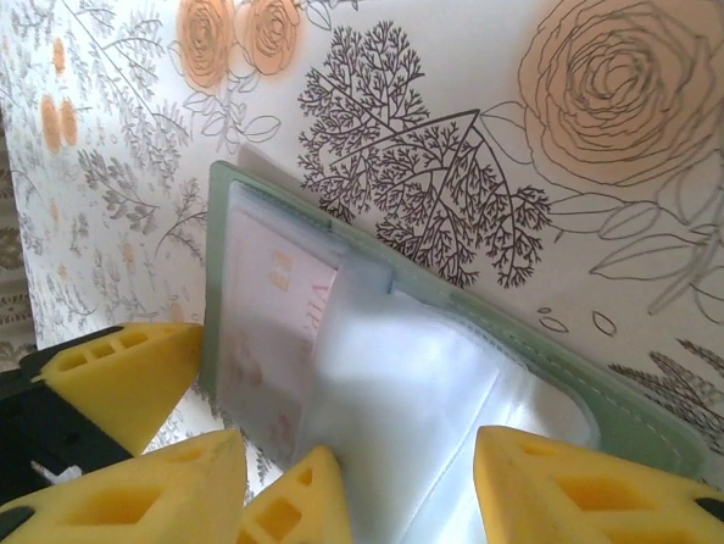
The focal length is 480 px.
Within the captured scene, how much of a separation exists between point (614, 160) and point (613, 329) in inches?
1.30

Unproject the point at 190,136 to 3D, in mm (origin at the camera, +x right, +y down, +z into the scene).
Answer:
(-70, -56, 193)

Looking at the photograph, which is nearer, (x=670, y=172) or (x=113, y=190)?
(x=670, y=172)

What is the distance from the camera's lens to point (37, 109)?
0.337 meters

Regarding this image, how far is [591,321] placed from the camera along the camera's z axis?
0.097m

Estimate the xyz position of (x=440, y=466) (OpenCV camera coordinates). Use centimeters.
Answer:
(2.1, 5.1, 12.6)

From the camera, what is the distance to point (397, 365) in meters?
0.128

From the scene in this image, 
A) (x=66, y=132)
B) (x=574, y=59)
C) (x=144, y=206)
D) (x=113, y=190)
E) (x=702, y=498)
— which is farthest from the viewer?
(x=66, y=132)

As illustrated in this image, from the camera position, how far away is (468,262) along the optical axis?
115mm

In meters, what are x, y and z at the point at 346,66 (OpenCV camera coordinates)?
(-0.004, -0.056, 0.129)

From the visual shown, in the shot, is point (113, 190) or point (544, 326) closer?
point (544, 326)

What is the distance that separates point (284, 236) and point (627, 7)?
0.342ft

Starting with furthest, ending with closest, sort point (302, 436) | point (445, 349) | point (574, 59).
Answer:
point (302, 436) > point (445, 349) > point (574, 59)

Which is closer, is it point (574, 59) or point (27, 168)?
point (574, 59)

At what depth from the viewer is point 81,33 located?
25.5cm

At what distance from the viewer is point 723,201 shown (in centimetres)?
7.9

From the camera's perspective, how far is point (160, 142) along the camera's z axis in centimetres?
21.3

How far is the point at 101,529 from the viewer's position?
0.058 m

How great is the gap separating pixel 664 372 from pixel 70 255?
0.375 meters

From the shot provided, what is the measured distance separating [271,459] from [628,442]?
135 millimetres

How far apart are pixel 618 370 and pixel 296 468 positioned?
3.54 inches

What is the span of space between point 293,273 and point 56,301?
0.346 metres

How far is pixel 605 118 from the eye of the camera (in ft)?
0.291
